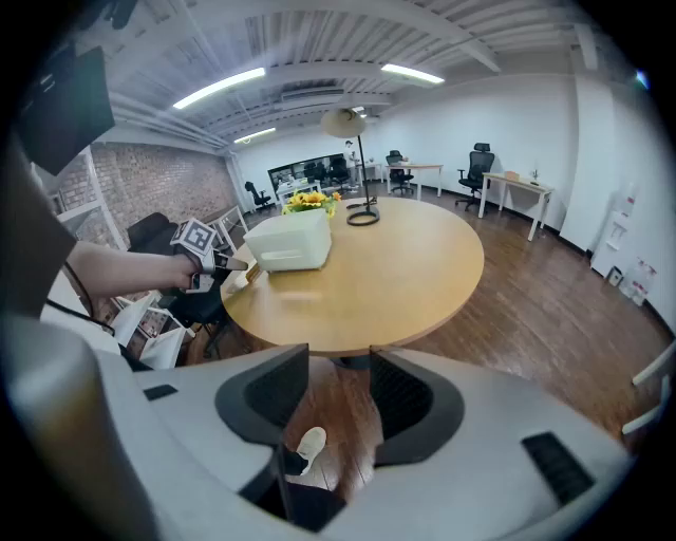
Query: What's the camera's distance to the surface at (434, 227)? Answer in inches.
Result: 18.6 in
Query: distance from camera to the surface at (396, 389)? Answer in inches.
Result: 2.9 in
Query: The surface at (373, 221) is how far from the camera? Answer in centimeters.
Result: 58.0 cm
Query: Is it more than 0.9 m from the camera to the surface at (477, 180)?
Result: yes
